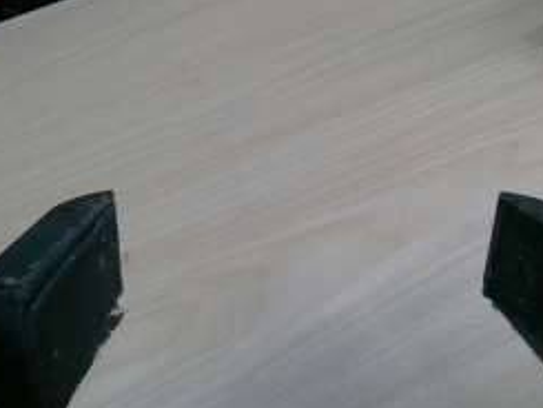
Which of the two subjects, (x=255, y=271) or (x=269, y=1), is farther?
(x=269, y=1)

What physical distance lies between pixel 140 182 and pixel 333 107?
106mm

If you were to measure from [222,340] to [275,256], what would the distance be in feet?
0.132

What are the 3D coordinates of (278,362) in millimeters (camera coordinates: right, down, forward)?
(2, 55, 169)

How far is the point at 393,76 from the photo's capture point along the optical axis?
258mm

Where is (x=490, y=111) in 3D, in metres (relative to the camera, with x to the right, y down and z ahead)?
(0.104, -0.044, 0.228)

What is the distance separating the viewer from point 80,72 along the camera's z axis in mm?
322

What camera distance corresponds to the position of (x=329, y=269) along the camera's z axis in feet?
0.622

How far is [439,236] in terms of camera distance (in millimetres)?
190

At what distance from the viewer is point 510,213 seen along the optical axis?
0.091 metres

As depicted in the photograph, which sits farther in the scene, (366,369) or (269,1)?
(269,1)

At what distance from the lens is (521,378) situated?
5.99 inches

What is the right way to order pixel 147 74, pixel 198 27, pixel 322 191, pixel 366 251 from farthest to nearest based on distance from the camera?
pixel 198 27, pixel 147 74, pixel 322 191, pixel 366 251

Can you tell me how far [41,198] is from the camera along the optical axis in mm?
247

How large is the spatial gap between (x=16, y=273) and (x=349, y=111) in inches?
8.01

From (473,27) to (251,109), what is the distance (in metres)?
0.137

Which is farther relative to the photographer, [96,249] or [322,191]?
[322,191]

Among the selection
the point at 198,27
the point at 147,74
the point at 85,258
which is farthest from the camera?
the point at 198,27

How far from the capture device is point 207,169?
0.781ft

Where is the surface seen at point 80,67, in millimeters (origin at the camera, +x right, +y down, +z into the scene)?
(-132, -94, 326)

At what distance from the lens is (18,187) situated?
25.5cm

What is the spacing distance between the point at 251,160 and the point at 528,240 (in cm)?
16.1
